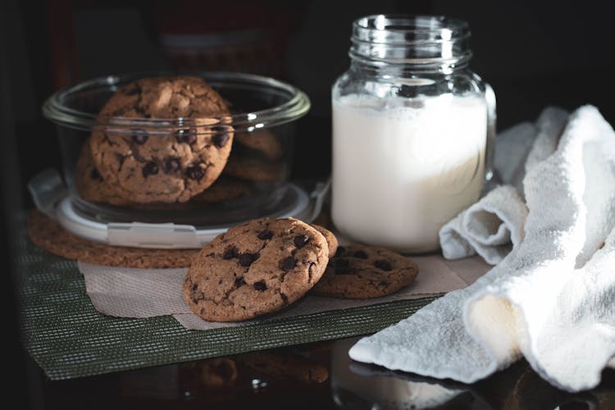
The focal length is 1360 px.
I'd like to know the width of the glass jar at (x=408, y=131). 9.0 cm
Give the depth of the glass bowl rim at (x=232, y=120) relative to the camera. 76.9 cm
The glass bowl rim at (x=232, y=120) or the chocolate chip cookie at (x=254, y=269) bigger? The glass bowl rim
How far off is the glass bowl rim at (x=232, y=120) from the chocolate chip cookie at (x=254, y=269)? 11.5 cm
Longest visible extent of the glass jar at (x=408, y=131)? 13.2 cm
